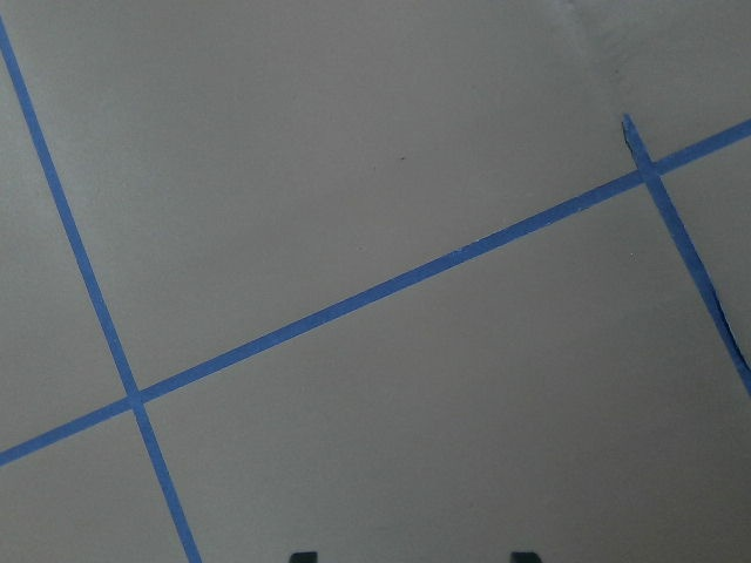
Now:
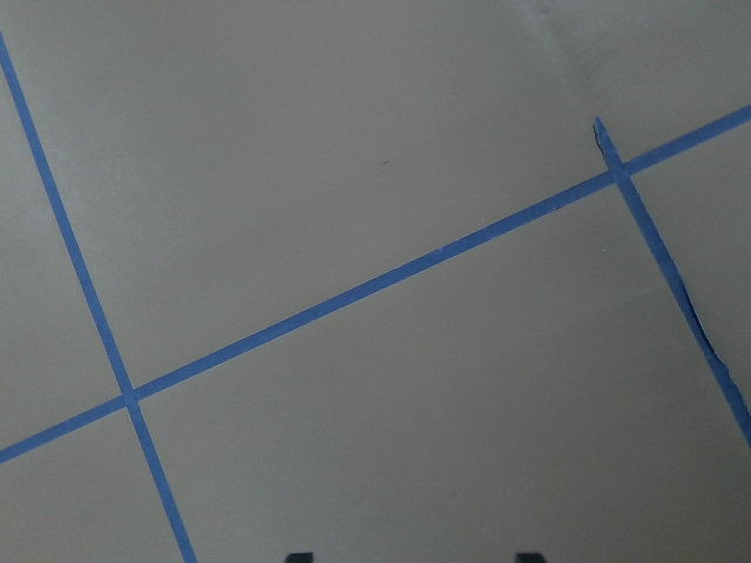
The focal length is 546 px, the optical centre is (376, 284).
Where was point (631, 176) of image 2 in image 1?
[661, 176]
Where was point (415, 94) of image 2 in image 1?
[435, 87]
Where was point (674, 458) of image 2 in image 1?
[700, 470]
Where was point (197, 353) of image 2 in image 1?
[205, 355]
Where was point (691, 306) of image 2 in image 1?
[722, 313]
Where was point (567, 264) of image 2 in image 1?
[592, 268]
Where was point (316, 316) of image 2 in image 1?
[328, 318]
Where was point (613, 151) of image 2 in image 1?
[642, 150]
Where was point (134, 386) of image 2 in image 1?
[140, 388]
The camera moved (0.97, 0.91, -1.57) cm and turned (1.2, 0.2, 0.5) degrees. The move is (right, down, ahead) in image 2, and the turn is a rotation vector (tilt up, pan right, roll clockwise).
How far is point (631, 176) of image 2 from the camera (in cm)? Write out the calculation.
In image 1: (661, 176)
Lens distortion: small
Without the rotation = (661, 176) rotated by (-1.2, -0.2, -0.5) degrees = (657, 186)
Disparity in x = 657 - 631 = 26 px
Pixels from centre = 657 - 376 = 281 px
Depth = (focal length × move right - pixels from centre × move ahead) / disparity = (546 × 0.97 - 281 × (-1.57)) / 26 = (529.62 - (-441.17)) / 26 = 970.79 / 26 = 37.3 cm
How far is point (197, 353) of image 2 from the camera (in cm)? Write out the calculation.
In image 1: (205, 355)
Lens distortion: small
Without the rotation = (205, 355) rotated by (-1.2, -0.2, -0.5) degrees = (203, 368)
Disparity in y = 368 - 353 = 15 px
Pixels from centre = 368 - 284 = 84 px
Depth = (focal length × move down - pixels from centre × move ahead) / disparity = (546 × 0.91 - 84 × (-1.57)) / 15 = (496.86 - (-131.88)) / 15 = 628.74 / 15 = 41.9 cm
